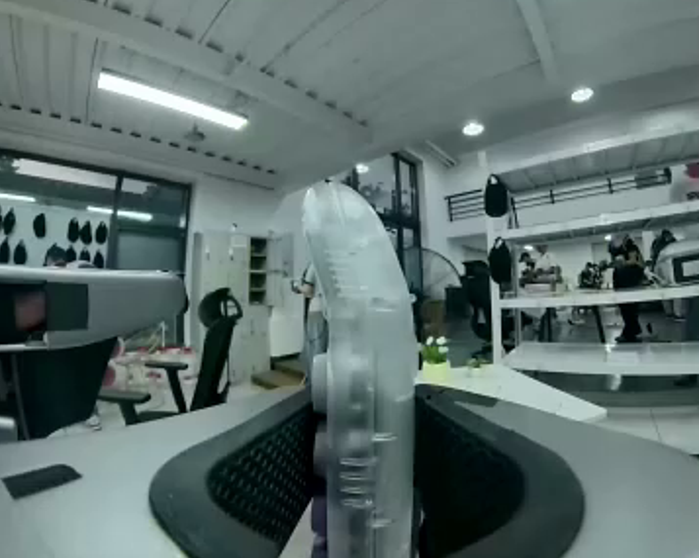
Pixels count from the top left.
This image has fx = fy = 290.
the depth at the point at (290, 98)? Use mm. Estimated at 2245 mm.
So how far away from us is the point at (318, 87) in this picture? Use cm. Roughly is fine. It's roughly 224 cm from the lens.
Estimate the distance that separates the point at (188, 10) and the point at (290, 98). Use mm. It's about 1083 mm.
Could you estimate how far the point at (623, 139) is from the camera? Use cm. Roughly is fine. Close to 111 cm.
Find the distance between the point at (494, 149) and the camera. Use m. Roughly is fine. 6.12 m from the camera.
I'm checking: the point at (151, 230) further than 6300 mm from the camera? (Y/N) N
